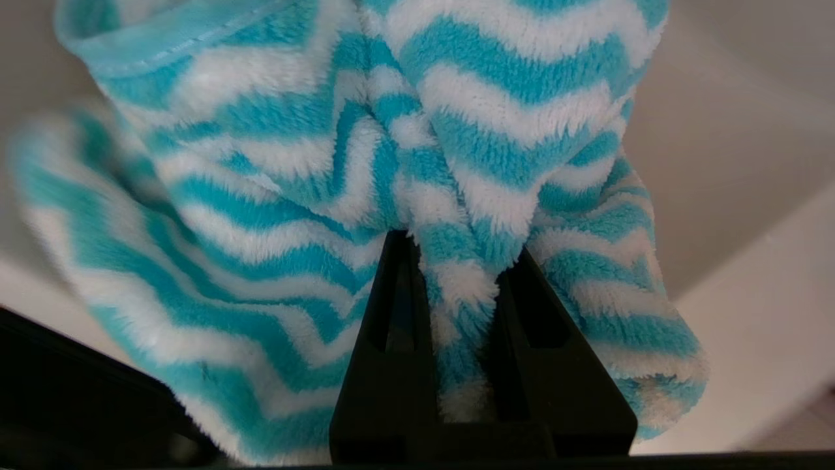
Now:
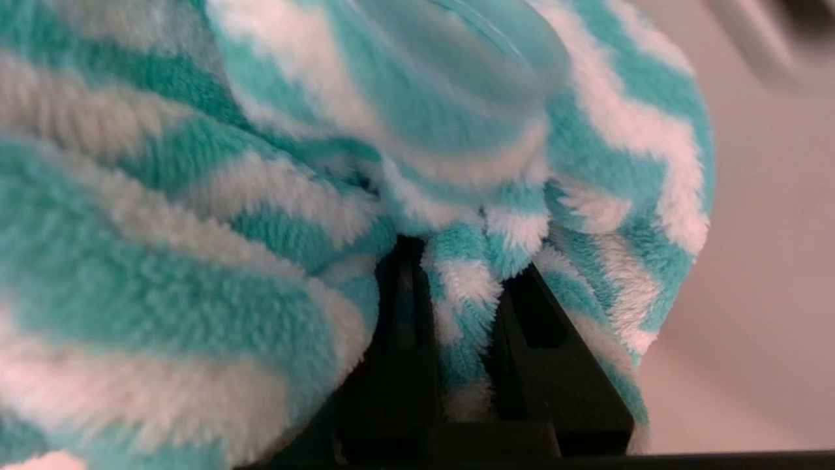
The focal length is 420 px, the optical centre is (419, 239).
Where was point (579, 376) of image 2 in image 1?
on the gripper
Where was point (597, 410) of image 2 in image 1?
on the gripper
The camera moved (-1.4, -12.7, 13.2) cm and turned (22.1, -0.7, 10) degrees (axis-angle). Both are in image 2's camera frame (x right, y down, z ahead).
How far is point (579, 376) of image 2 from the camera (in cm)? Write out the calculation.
Same point in image 1: it moves with the camera, so can't triangulate
Depth ~ 7.6 cm
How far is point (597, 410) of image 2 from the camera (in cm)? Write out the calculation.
Same point in image 1: it moves with the camera, so can't triangulate
Depth ~ 7.1 cm
